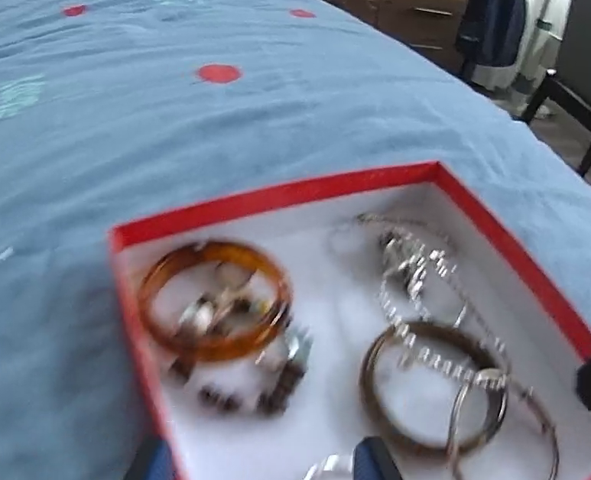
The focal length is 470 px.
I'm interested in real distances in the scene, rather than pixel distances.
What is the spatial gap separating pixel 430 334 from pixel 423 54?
5.781 feet

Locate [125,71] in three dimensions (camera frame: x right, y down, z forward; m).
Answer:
(-0.168, -0.179, 0.439)

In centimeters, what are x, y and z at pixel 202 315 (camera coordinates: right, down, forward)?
(-4.4, 3.5, 21.7)

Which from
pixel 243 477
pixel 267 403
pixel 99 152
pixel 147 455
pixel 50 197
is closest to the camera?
pixel 147 455

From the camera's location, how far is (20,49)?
498 millimetres

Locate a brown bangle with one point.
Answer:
[412, 387]

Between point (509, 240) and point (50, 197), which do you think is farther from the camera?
point (50, 197)

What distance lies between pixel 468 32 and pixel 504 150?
1354 millimetres

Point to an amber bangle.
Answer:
(217,299)

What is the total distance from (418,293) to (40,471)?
0.207 meters

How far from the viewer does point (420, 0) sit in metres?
1.562

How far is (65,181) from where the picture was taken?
11.45 inches

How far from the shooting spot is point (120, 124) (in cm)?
35.1

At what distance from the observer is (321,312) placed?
0.236 meters

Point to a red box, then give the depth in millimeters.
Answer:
(277, 196), 254 millimeters

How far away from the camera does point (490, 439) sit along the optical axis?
189 mm

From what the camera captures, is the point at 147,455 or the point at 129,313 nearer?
the point at 147,455

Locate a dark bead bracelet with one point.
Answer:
(279, 398)

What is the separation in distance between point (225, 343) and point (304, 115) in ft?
0.783

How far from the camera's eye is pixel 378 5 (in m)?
1.534

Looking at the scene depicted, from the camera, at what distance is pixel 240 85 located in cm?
42.4
